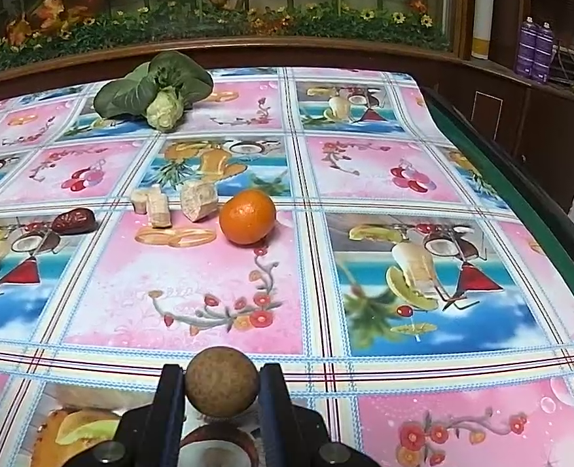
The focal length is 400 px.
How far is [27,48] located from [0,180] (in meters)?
1.162

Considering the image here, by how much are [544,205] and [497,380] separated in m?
0.220

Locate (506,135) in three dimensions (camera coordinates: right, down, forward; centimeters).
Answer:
(77.5, -35.1, 123.5)

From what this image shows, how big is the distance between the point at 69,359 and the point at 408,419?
16.2 cm

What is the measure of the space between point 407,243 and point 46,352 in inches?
8.99

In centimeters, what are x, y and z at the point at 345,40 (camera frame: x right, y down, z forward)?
(20.7, -62.2, 119.7)

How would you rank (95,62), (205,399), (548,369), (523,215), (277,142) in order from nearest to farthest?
(205,399) < (548,369) < (523,215) < (277,142) < (95,62)

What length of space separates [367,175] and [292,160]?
7.0 cm

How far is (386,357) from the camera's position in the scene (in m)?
0.185

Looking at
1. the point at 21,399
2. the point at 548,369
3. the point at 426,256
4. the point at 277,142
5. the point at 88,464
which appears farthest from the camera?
the point at 277,142

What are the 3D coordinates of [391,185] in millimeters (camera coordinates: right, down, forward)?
(88, -41, 332)

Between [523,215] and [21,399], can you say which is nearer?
[21,399]

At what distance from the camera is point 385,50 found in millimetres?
1179

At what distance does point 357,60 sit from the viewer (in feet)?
3.939

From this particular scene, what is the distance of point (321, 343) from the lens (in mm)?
190

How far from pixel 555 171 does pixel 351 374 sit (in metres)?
1.518

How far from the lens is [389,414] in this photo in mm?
159

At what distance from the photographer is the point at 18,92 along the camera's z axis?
1.137 meters

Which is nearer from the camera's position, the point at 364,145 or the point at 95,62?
the point at 364,145

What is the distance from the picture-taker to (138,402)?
154 millimetres

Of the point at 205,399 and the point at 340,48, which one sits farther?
the point at 340,48

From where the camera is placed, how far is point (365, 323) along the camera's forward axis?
0.203m

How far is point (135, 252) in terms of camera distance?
9.47 inches
